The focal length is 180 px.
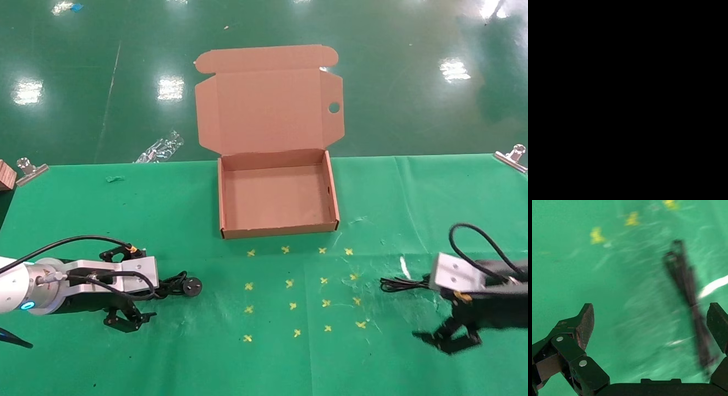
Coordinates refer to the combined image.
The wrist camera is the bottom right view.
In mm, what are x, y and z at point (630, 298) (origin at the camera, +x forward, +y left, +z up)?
(204, -1, 0)

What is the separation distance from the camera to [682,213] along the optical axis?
20.1cm

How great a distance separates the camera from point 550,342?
0.338ft

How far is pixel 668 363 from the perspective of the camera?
0.20 m

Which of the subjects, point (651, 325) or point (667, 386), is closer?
point (667, 386)

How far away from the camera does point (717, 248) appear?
0.20m

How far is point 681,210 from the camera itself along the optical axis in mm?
201

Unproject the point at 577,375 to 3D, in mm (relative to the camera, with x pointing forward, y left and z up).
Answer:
(78, 23, -34)

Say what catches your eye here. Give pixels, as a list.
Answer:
- thin black cord (688, 302)

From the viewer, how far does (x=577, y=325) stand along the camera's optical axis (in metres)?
0.12

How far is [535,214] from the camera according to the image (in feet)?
0.69

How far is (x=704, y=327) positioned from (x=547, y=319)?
0.18 m

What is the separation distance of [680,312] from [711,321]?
2.46 inches

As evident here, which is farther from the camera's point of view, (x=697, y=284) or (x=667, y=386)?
(x=697, y=284)

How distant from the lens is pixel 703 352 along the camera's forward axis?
0.647 feet

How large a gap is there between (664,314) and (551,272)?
0.452 feet

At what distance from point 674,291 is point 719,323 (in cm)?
8.3
